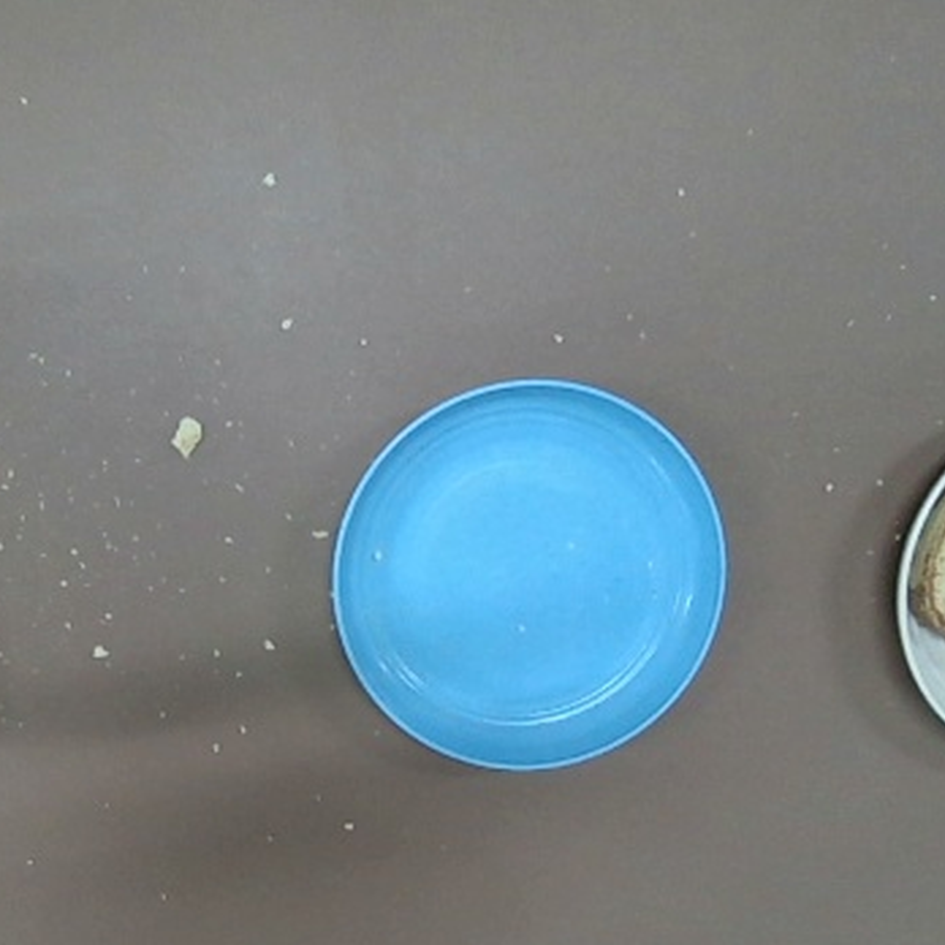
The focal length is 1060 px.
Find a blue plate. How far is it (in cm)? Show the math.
Location: (533, 571)
Edge pixels: (332, 575), (726, 575)
Span in pixels = 726 - 332 = 394 px
Actual span: about 20.0 cm
Depth = focal length * actual span / span in pixels = 1060 * 20.0 / 394 = 53.8 cm
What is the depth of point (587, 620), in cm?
55.3
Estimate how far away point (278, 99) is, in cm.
51.0
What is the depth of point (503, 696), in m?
0.56
